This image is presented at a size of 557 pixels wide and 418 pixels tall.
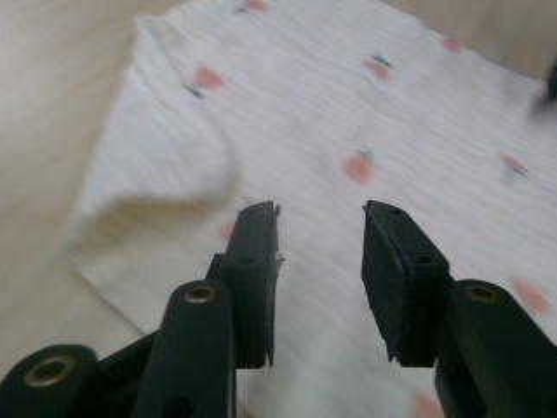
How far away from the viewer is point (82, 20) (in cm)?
22.3

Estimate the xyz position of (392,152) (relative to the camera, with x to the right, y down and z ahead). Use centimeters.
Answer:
(6.3, -3.1, 20.8)

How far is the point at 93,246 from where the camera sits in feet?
0.505

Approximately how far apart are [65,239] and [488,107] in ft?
0.829

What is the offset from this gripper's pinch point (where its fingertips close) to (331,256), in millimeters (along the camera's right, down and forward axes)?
(13, 14, 56)

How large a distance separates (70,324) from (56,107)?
0.360ft

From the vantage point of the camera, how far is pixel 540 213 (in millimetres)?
203

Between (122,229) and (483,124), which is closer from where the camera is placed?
(122,229)

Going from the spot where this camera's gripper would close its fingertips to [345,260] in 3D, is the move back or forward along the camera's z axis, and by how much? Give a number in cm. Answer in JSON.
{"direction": "forward", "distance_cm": 5.6}

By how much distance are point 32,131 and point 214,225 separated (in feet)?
0.322

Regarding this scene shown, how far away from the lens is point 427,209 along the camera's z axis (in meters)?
0.191

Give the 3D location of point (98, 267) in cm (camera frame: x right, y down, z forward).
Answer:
(-7.1, 2.3, 15.0)

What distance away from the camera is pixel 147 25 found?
22.9 centimetres

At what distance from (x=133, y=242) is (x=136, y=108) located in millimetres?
76

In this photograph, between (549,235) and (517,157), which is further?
(517,157)

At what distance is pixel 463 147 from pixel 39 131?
0.733ft

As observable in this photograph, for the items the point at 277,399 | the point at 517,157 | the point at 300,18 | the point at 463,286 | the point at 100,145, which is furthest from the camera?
the point at 300,18

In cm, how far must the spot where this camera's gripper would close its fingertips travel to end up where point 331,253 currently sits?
5.9

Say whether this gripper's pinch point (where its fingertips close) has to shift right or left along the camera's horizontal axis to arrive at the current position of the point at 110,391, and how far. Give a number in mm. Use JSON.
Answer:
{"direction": "left", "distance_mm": 38}

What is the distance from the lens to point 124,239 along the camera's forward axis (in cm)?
15.8

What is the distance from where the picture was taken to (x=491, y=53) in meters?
0.278

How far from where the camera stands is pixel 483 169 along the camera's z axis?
0.689ft

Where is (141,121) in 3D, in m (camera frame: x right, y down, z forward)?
(-0.069, -0.044, 0.191)

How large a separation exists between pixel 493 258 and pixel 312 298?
95 millimetres

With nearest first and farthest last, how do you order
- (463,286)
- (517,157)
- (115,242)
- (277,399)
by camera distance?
(463,286) < (277,399) < (115,242) < (517,157)

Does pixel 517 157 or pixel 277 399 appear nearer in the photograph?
pixel 277 399

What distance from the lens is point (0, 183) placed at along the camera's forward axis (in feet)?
0.529
